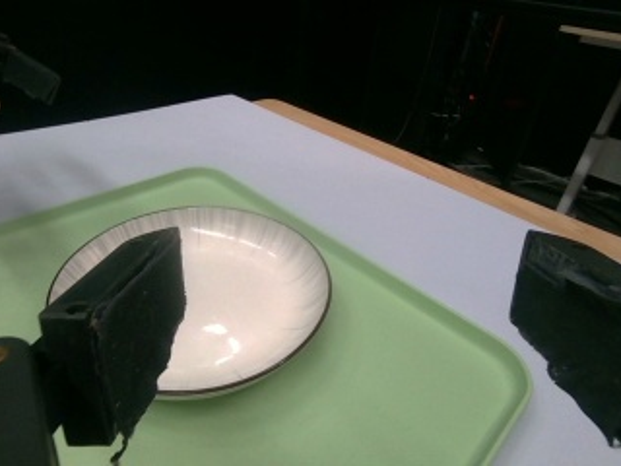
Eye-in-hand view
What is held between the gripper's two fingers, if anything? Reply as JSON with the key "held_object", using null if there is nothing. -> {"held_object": null}
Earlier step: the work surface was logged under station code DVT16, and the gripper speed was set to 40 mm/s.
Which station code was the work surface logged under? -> DVT16
Farther one, the point at (x=462, y=230) or the point at (x=449, y=432)? -> The point at (x=462, y=230).
Estimate depth: the bowl at (x=235, y=282). -> 322 millimeters.
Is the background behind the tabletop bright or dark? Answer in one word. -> Dark
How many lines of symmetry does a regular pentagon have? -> Five lines
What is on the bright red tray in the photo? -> The tray is green; it holds a whitish dish.
